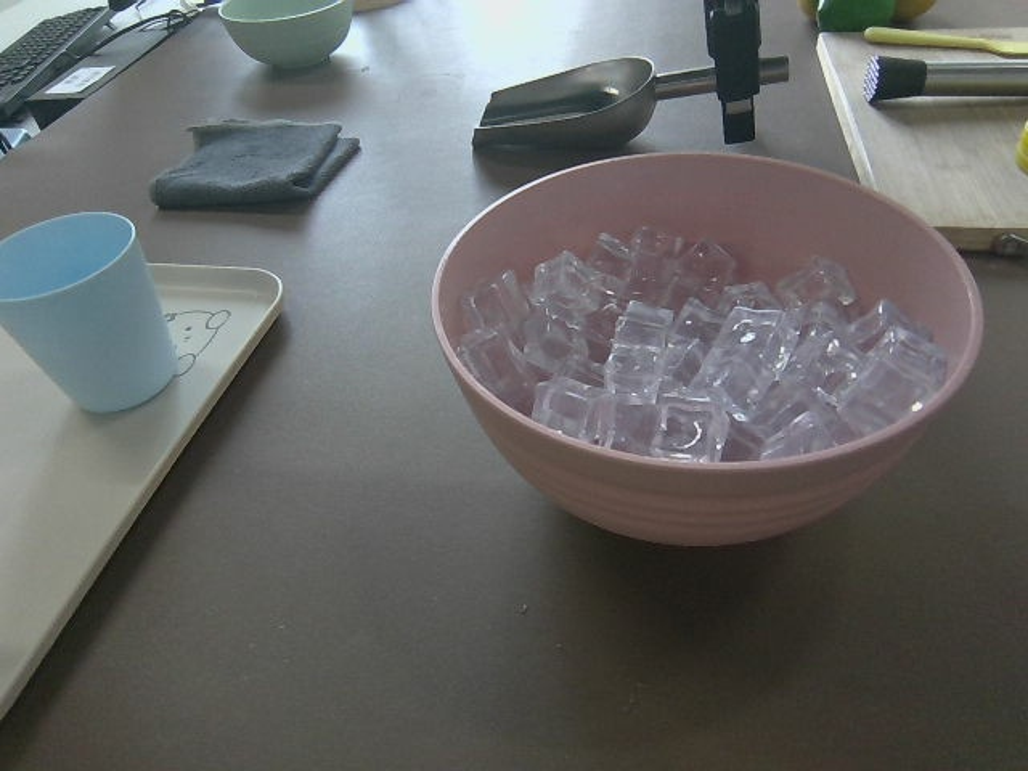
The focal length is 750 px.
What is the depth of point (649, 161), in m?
0.36
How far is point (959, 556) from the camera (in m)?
0.30
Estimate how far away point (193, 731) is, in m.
0.27
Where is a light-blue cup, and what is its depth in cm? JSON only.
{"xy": [81, 305], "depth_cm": 34.6}
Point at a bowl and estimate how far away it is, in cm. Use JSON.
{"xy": [776, 212], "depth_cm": 34.8}
